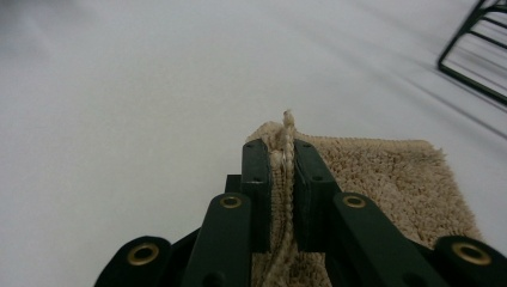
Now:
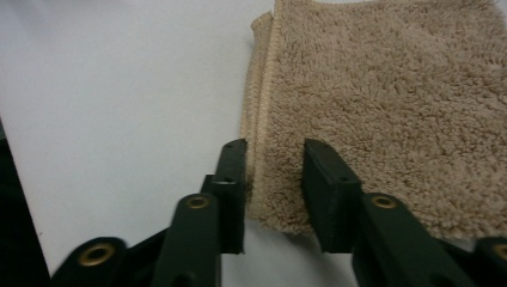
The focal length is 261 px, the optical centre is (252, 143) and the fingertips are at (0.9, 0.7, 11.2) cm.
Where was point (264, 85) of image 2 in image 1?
[126, 142]
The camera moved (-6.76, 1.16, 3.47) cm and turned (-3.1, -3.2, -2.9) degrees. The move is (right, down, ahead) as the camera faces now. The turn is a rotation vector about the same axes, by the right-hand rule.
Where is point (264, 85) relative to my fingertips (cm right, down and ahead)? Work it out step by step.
Same point in image 1: (126, 142)
Lens distortion: small
Without the rotation = (126, 142) rotated by (3.1, 3.2, 2.9) degrees = (144, 122)
Disparity in x = 144 - 264 = -120 px
Pixels from centre = 144 - 252 = -108 px
Depth = (focal length · move right - pixels from centre · move ahead) / disparity = (261 · (-6.76) - (-108) · 3.47) / (-120) = (-1764.36 - (-374.76)) / (-120) = -1389.6 / (-120) = 11.6 cm
Right of the camera = (x - centre x) · depth / focal length = (264 - 252) · 11.6 / 261 = 0.5 cm
Down from the camera = (y - centre y) · depth / focal length = (85 - 143) · 11.6 / 261 = -2.6 cm
Offset = (right, down, depth) - fingertips = (0.5, -2.6, 11.6) - (0.9, 0.7, 11.2) = (-0.4, -3.3, 0.4) cm
Between the fingers? no
